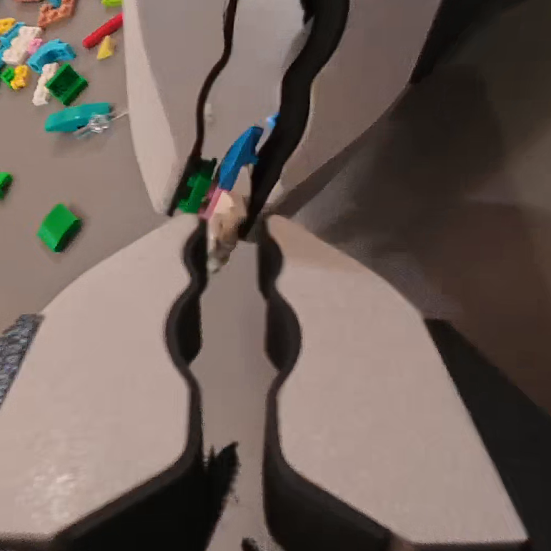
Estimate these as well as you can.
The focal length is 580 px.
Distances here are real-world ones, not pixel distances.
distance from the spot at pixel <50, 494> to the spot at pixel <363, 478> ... 37 millimetres.
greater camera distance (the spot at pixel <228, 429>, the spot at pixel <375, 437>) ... The spot at pixel <228, 429>.
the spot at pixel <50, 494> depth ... 66 millimetres.
